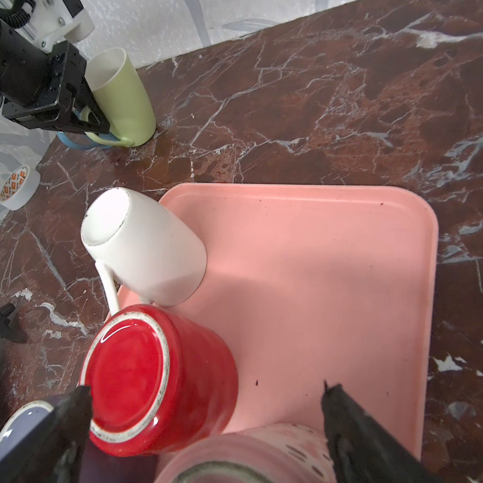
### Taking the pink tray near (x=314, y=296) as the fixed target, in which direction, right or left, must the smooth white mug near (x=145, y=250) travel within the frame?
Right.

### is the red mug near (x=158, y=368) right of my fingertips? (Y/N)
N.

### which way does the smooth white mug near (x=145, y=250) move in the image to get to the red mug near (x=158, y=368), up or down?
Down.

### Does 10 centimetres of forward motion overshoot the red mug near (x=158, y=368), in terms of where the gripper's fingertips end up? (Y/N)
Y.

